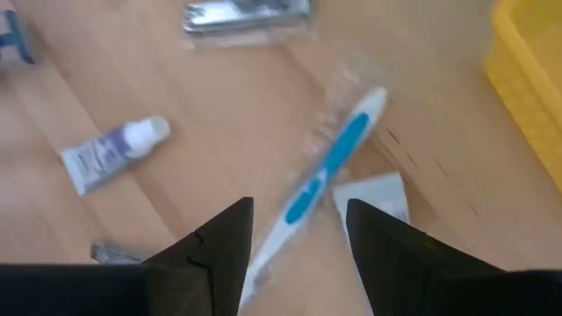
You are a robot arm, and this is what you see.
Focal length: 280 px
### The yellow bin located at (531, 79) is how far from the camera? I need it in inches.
Roughly 4.0 in

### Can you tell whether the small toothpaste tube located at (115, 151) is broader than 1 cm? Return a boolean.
True

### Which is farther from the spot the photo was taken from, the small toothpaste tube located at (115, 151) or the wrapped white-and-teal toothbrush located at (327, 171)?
The small toothpaste tube

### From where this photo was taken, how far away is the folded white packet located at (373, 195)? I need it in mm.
Roughly 152 mm

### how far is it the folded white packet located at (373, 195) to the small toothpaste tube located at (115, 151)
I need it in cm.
Roughly 16.4 cm

